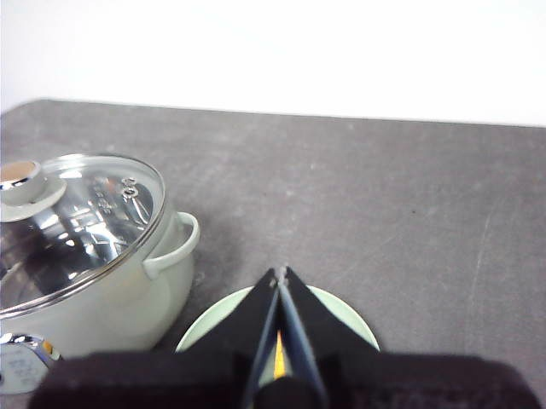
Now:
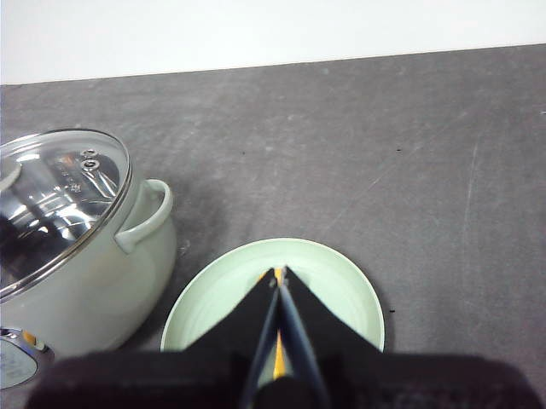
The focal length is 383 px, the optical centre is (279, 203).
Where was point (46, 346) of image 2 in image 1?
[61, 356]
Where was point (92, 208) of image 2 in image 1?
[119, 229]
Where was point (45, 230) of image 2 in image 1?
[72, 244]
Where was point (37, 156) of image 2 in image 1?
[80, 175]
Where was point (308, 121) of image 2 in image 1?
[329, 172]
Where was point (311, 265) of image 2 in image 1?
hidden
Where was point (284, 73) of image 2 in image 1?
[311, 124]
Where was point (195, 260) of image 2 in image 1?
[208, 292]
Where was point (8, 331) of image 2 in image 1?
[31, 339]
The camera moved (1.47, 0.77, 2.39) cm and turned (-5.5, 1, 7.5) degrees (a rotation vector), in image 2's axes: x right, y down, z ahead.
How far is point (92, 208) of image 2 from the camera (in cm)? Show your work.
Same point in image 1: (119, 229)
Lens distortion: small
With the camera's turn undone = (119, 229) rotated by (5.5, -1, -7.5) degrees = (114, 214)
Shift in x = 114 - 92 = 22 px
Pixels from centre = 114 - 279 = -165 px
Depth = (focal length * move right - pixels from centre * move ahead) / shift = (383 * 1.47 - (-165) * 2.39) / 22 = (563.01 - (-394.35)) / 22 = 957.36 / 22 = 43.5 cm
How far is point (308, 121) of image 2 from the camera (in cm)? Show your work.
Same point in image 1: (329, 172)
Lens distortion: small
With the camera's turn undone = (329, 172) rotated by (5.5, -1, -7.5) degrees = (316, 129)
Shift in x = 316 - 308 = 8 px, too small to triangulate
Depth by eye: about 60.9 cm
